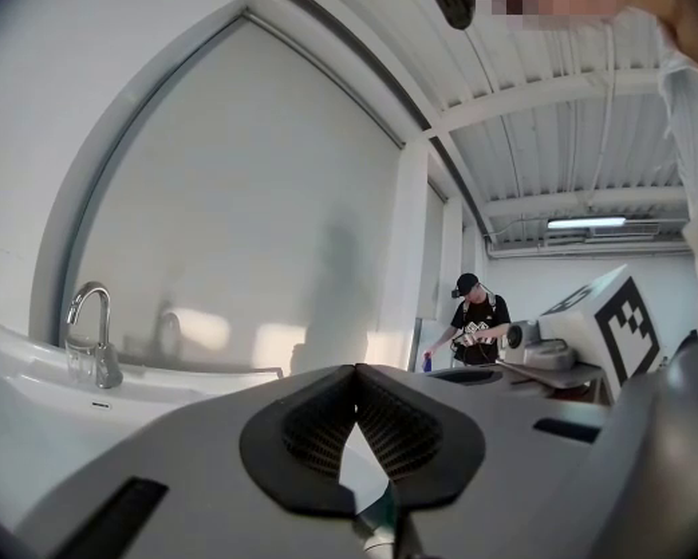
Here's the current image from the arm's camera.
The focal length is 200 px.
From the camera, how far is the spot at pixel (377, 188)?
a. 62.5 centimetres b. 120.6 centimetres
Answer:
b
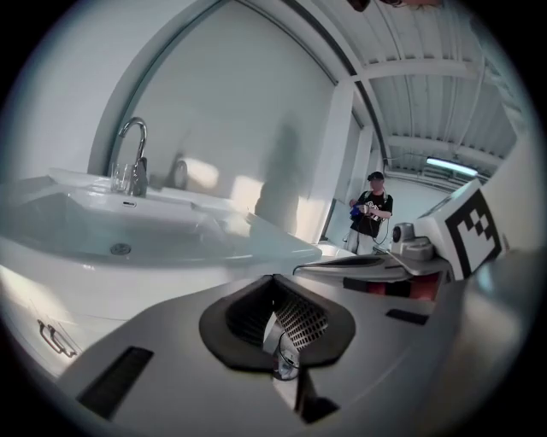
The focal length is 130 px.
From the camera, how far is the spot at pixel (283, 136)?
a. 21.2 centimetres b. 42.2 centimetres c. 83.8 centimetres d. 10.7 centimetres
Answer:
c
